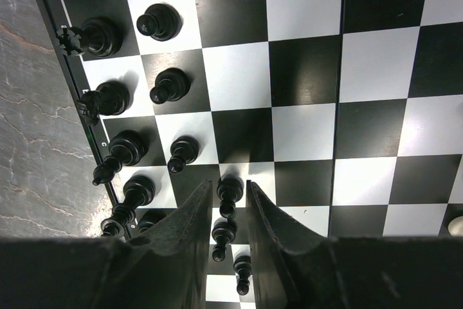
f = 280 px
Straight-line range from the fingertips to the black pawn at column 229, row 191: 0.9 cm.
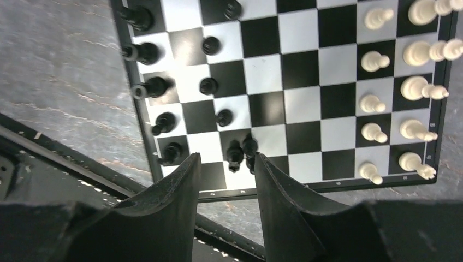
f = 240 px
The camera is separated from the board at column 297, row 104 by 21.5 cm.
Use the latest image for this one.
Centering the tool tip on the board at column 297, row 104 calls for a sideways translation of 6.4 cm right.
